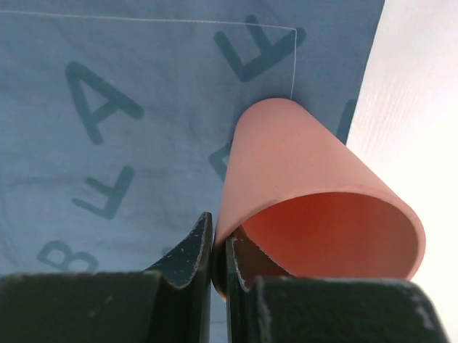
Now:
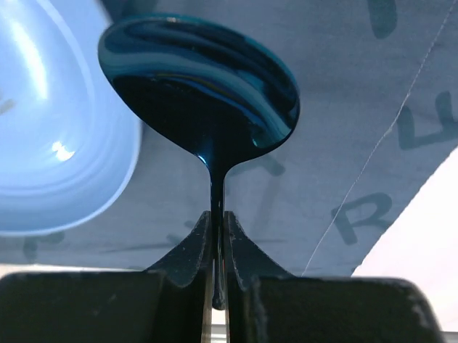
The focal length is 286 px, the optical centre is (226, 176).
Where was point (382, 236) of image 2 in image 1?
hidden
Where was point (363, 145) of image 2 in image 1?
hidden
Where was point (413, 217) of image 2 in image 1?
hidden
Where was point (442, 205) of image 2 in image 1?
hidden
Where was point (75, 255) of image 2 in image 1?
hidden
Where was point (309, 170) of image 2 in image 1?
hidden
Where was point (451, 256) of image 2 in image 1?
hidden
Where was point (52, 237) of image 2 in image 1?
hidden
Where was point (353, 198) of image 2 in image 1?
hidden
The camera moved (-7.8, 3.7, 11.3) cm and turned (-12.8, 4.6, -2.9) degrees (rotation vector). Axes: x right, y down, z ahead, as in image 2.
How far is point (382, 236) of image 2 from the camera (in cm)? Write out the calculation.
Match in image 1: hidden, so can't triangulate
Depth ~ 24.5 cm
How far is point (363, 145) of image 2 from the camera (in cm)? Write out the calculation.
Match in image 1: hidden, so can't triangulate
Depth ~ 18.0 cm
